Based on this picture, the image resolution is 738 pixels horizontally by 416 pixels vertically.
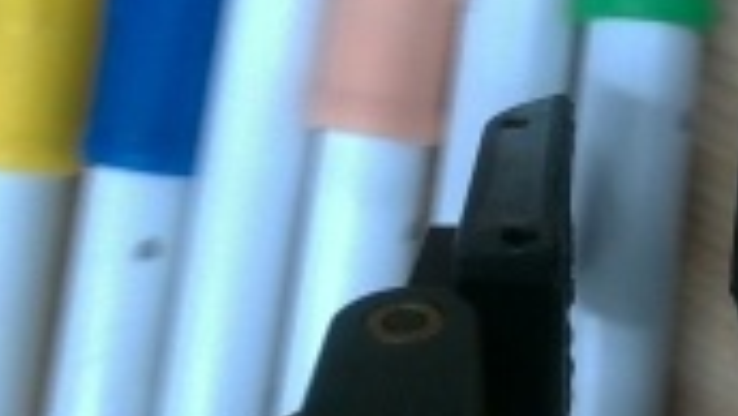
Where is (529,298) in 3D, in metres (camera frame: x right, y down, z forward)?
(0.013, 0.007, 0.073)

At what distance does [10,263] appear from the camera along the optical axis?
14.3 centimetres

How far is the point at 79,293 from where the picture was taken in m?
0.14

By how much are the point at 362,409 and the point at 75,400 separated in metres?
0.08

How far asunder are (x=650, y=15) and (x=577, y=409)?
4.8 cm

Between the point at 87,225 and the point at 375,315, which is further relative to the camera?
the point at 87,225

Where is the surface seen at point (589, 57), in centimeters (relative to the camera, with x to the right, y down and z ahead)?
(2.7, -1.8, 11.0)

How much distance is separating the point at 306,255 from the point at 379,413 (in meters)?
0.06

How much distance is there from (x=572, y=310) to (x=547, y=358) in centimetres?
3.7

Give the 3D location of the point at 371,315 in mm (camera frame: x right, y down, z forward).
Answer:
(1, 8, 74)

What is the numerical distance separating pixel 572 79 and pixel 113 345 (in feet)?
0.23

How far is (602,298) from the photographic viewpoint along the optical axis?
4.33 inches

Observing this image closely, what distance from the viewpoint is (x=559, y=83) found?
0.376 ft

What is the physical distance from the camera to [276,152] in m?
0.13

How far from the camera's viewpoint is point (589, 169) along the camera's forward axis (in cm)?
11.1

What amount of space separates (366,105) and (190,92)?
2.6cm

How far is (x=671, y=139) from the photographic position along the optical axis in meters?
0.11

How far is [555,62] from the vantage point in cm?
11.4

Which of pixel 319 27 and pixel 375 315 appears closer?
pixel 375 315

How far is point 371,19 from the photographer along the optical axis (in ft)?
0.39
